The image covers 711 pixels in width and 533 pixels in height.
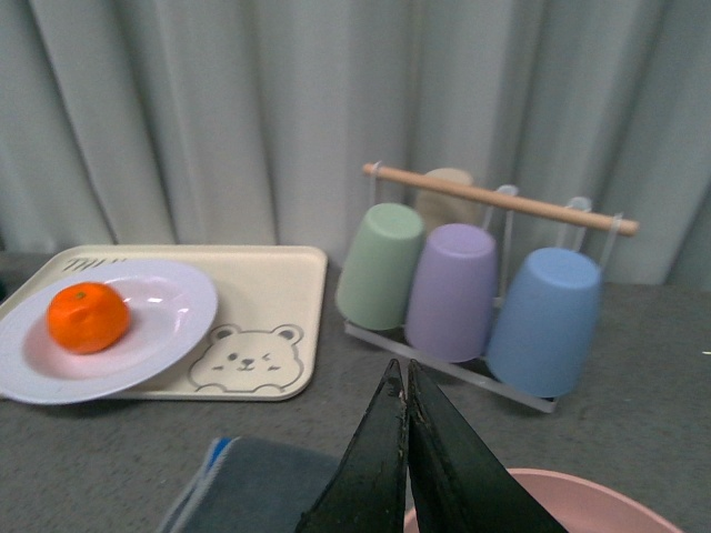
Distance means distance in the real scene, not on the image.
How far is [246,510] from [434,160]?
1.409 feet

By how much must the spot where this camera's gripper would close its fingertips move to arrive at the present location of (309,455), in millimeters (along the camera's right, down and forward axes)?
(-45, 123, 247)

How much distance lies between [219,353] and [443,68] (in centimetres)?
40.0

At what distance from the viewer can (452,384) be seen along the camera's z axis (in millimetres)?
439

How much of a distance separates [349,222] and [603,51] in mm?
336

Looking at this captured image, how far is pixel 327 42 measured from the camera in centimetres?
45.9

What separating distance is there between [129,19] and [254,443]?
0.459 m

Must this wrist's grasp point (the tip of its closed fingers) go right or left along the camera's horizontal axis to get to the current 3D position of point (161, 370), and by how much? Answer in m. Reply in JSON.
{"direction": "left", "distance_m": 0.189}

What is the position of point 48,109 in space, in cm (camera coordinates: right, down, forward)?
(-36.2, -19.1, 51.5)

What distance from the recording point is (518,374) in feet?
1.183

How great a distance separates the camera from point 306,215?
1.962 ft

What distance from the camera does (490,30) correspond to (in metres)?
0.448

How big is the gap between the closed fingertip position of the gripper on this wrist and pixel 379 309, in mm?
314

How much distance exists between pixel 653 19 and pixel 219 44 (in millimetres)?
449

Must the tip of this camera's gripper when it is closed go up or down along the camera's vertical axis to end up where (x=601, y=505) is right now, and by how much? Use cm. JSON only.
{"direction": "down", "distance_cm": 10.8}

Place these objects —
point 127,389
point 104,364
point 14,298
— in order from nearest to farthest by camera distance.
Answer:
1. point 127,389
2. point 104,364
3. point 14,298

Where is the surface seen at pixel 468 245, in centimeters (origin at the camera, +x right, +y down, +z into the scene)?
(8.9, -2.1, 35.3)

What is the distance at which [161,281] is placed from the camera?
21.38 inches

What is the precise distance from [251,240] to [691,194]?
0.563 metres

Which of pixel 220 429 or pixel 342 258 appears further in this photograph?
pixel 342 258

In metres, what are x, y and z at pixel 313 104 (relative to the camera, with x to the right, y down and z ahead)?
(-0.048, -0.191, 0.504)

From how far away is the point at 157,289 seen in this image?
545 millimetres

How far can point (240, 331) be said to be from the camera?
50.0 cm

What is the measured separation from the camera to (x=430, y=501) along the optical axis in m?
0.071

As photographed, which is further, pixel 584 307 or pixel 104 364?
pixel 104 364

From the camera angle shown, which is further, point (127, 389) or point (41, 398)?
point (127, 389)

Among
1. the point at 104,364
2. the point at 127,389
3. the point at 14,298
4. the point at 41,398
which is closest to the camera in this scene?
the point at 41,398
